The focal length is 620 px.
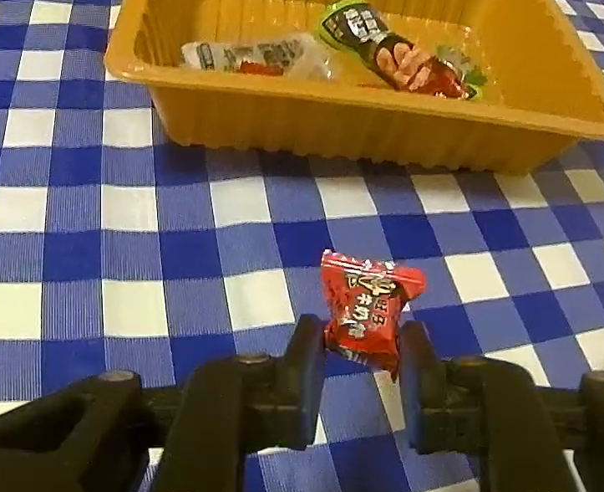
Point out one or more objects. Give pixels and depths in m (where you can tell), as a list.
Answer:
- pale wrapped snack (256, 58)
- small green candy (464, 70): 0.385 m
- green-capped dark snack packet (381, 45): 0.372 m
- red-wrapped candy (368, 313): 0.160 m

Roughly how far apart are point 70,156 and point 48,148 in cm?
1.3

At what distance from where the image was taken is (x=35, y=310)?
0.248 metres

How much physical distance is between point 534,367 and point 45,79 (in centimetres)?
30.5

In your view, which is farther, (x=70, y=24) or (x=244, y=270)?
(x=70, y=24)

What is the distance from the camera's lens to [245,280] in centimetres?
28.0

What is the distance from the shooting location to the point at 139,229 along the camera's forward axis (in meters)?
0.286

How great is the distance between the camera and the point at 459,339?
27.7 centimetres

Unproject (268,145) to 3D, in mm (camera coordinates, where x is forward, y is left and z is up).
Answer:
(321, 18, 52)

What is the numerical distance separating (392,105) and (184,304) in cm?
12.8

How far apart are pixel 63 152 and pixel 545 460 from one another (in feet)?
0.946

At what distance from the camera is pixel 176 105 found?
0.286 m

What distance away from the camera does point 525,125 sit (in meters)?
0.286

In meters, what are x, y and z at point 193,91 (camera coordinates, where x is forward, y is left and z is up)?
(0.274, 0.050, 0.069)

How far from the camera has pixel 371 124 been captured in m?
0.301

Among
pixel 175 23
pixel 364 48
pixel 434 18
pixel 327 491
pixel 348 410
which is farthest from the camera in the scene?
pixel 434 18

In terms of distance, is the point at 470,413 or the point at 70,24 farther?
the point at 70,24

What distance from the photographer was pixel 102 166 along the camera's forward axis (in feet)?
0.995
